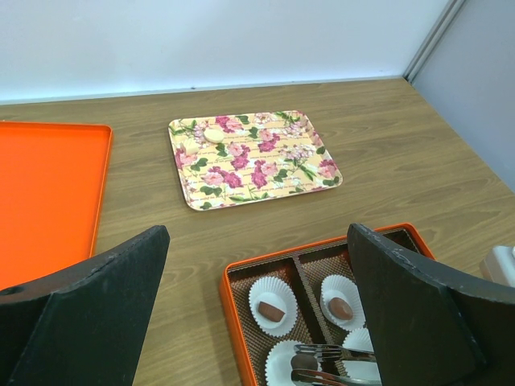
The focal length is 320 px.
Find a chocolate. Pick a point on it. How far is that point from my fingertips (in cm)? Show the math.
Where the fingertips would meet: pixel (256, 232), depth ≈ 14.9 cm
Chocolate: pixel (267, 310), depth ≈ 42.4 cm
Ahead = object depth - fingertip depth = 42.4 - 14.9 = 27.5 cm
Right of the fingertips ≈ 1.2 cm
Down from the fingertips ≈ 13.7 cm
Straight-line distance = √(ahead² + right² + down²) = √(27.5² + 1.2² + 13.7²) = 30.7 cm
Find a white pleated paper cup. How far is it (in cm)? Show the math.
Pixel: (269, 289)
Edge pixels: (262, 277), (284, 333)
Apparent size = √((284 - 262)² + (333 - 277)²) = 60 px
True size ≈ 7.8 cm
Depth = focal length · true size / apparent size = 320 · 7.8 / 60 = 41.6 cm
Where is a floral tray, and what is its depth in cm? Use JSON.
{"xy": [272, 156], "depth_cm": 61.1}
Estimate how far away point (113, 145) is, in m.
0.553
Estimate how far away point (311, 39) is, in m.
0.726
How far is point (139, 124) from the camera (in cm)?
59.5
